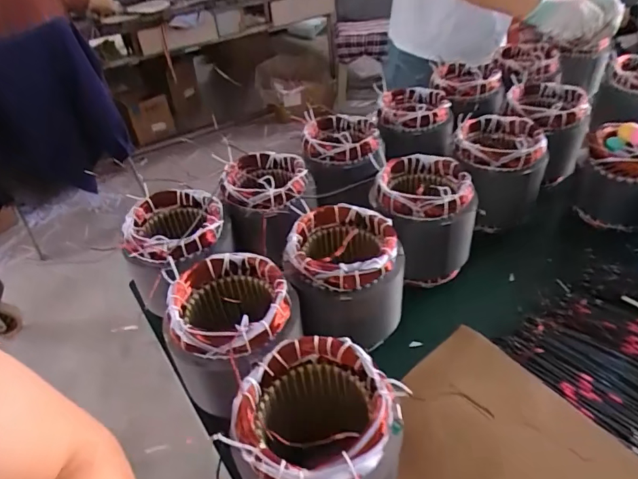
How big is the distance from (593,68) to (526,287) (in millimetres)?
752

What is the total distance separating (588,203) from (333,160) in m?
0.46

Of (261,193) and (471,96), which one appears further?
(471,96)

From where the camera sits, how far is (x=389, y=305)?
2.107 feet

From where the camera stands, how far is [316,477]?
354mm

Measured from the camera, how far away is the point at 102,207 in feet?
7.74

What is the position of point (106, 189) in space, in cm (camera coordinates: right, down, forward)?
(-110.7, -25.9, 234.3)

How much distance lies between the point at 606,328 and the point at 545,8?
0.78 m

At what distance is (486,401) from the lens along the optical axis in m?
0.52

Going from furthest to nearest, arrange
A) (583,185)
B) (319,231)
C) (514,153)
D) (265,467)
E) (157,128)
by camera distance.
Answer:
(157,128) > (583,185) > (514,153) > (319,231) > (265,467)

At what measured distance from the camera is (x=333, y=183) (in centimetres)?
80.6

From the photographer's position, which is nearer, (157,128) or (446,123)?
(446,123)

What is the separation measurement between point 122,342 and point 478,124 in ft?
4.88

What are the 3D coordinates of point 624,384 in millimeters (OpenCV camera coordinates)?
(356, 170, 533)

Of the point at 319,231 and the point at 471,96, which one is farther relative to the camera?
the point at 471,96

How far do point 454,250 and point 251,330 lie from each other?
344 mm

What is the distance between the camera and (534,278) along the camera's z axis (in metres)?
0.72

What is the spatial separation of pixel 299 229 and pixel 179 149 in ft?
7.51

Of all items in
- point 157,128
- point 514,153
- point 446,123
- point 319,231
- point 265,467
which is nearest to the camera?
point 265,467

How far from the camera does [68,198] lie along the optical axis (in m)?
2.35

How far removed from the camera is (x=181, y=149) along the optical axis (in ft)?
8.85

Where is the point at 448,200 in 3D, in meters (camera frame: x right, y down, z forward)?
(0.182, -0.056, 0.638)

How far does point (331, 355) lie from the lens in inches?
17.96
